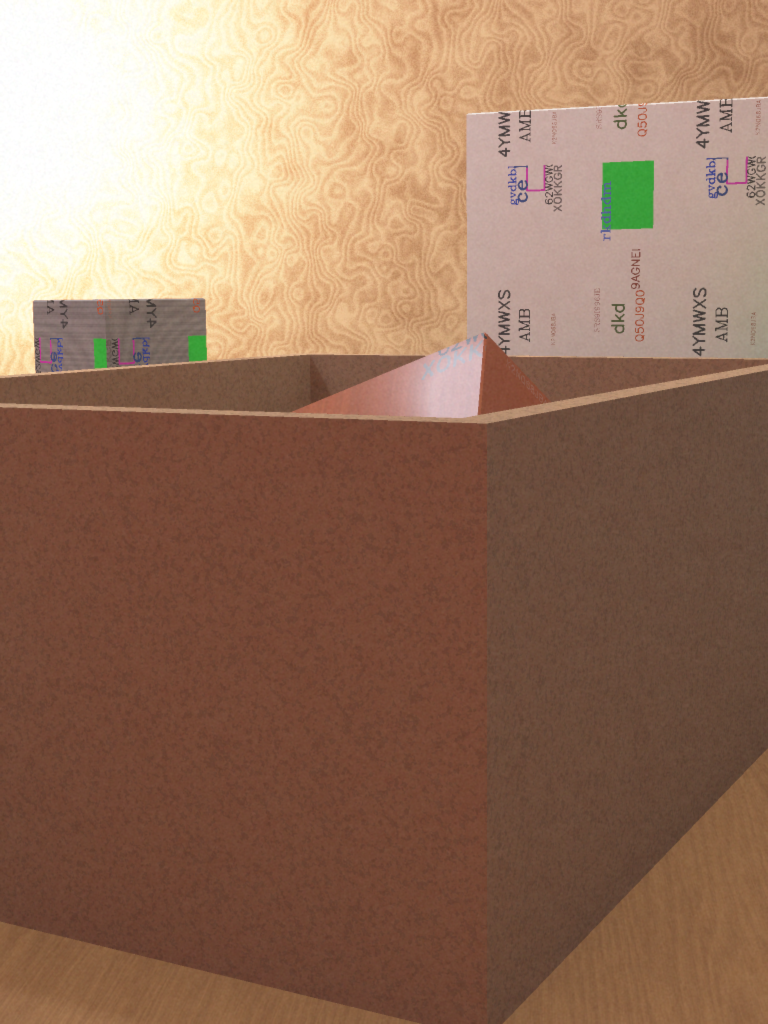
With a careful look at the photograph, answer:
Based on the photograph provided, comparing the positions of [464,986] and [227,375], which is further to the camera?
[227,375]

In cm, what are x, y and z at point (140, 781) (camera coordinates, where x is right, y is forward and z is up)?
(-7.5, 46.6, -8.2)

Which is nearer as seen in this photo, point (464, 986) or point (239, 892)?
point (464, 986)

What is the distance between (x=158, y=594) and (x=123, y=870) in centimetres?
9.0

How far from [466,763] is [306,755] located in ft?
0.167

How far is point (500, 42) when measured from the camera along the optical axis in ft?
4.166

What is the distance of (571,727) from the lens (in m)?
0.463

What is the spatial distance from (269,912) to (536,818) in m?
0.084

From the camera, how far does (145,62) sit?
1.300 m

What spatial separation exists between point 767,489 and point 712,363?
120mm

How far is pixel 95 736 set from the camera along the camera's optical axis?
47.2cm

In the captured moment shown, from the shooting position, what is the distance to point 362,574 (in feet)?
1.374

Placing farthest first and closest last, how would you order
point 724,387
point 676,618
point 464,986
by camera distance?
1. point 724,387
2. point 676,618
3. point 464,986

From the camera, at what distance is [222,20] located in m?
1.289

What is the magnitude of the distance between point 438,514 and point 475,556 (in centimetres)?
1.5

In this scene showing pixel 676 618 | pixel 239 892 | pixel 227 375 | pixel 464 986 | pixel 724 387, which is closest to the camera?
pixel 464 986

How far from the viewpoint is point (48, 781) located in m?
0.484

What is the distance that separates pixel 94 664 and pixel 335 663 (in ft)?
0.284

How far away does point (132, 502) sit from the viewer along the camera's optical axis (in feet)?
1.488

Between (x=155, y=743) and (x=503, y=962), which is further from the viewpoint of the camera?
(x=155, y=743)

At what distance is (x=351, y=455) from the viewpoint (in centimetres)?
41.6

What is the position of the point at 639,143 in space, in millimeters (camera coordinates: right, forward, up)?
(144, 857, 207)

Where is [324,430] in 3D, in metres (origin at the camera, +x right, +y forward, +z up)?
(-0.016, 0.419, 0.022)
